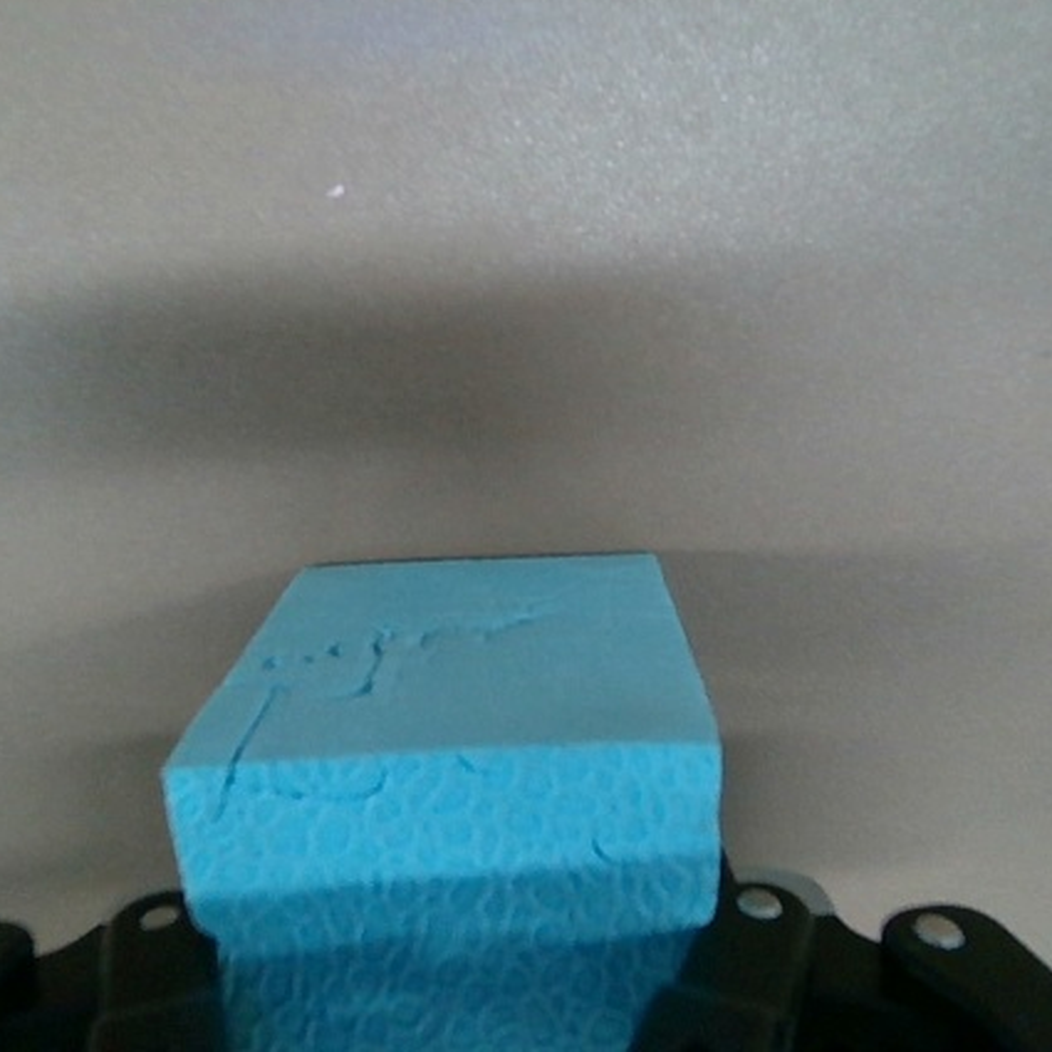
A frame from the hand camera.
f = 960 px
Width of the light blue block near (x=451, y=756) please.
57mm

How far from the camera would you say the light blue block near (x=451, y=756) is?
99mm

